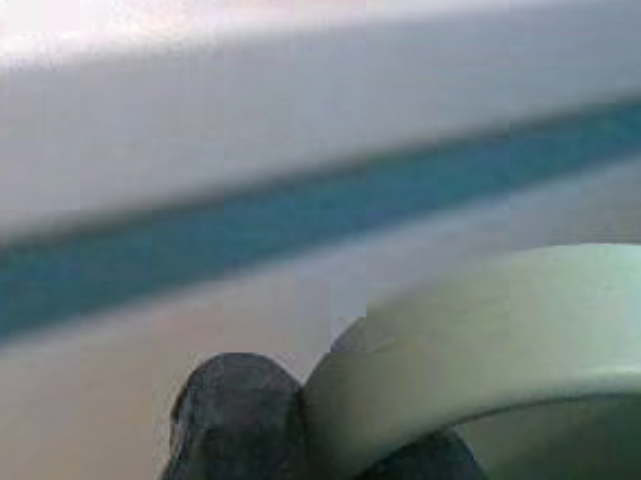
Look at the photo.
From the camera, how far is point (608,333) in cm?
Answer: 7.1 centimeters
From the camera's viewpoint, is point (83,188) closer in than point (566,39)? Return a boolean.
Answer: true
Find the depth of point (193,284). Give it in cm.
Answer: 23.2 centimeters
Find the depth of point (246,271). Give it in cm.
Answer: 24.3 centimeters
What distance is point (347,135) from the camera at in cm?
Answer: 21.6 centimeters
